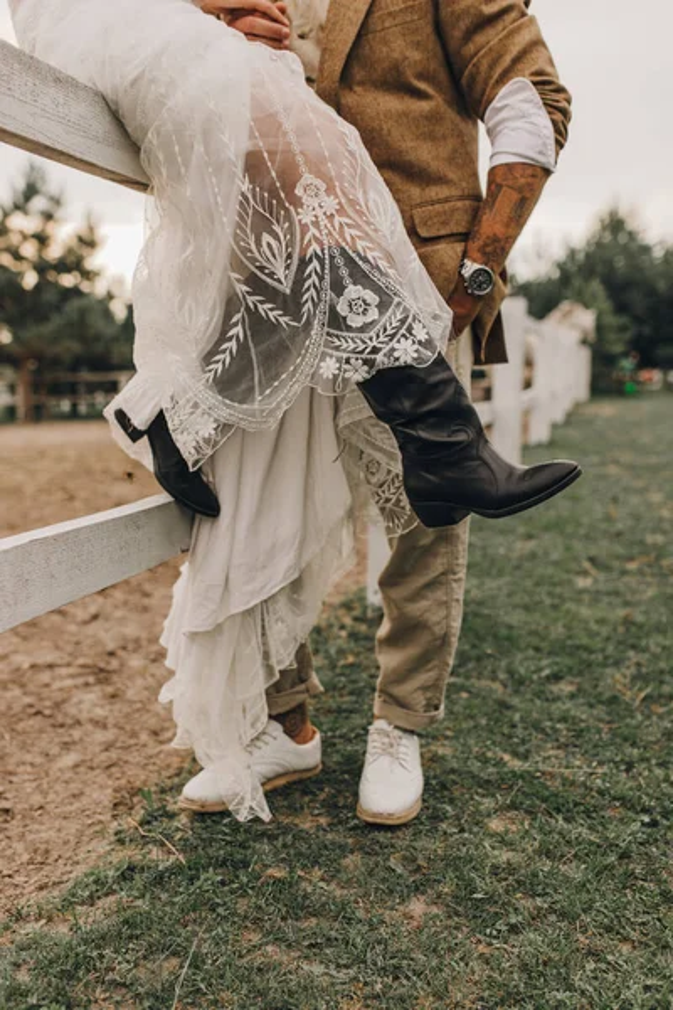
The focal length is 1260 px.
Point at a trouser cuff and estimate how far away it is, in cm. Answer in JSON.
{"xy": [406, 716], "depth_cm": 233.1}
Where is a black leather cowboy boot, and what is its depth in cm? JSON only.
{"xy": [453, 450], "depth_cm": 193.8}
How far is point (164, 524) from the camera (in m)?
2.07
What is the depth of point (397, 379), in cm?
191.0
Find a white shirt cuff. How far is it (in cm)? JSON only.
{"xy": [520, 127], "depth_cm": 201.5}
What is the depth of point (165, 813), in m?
2.25
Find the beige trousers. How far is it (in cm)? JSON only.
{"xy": [408, 618], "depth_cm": 231.0}
